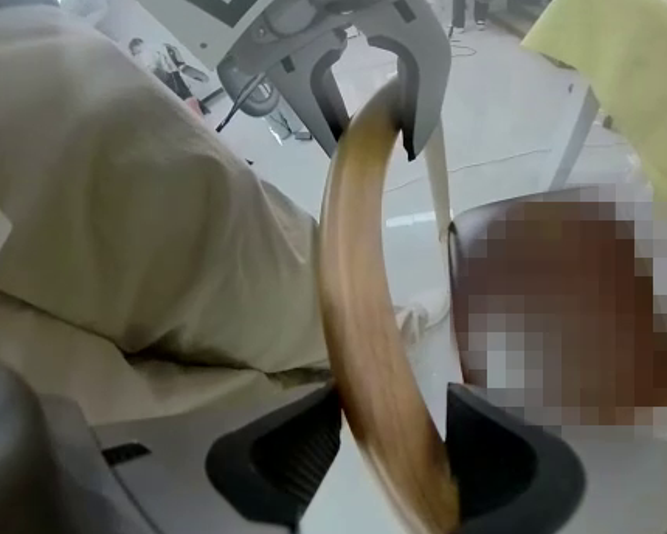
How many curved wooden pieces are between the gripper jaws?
There is one curved wooden piece.
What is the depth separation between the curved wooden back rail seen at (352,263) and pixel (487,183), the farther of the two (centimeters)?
approximately 70.7 centimetres
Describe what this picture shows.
A curved, glossy wooden piece runs between the jaws of a grey gripper at the top and black gripper fingers at the bottom, with beige fabric on the left, a pixelated brown area on the right and a pale floor behind.
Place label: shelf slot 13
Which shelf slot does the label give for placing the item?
Shelf slot 13
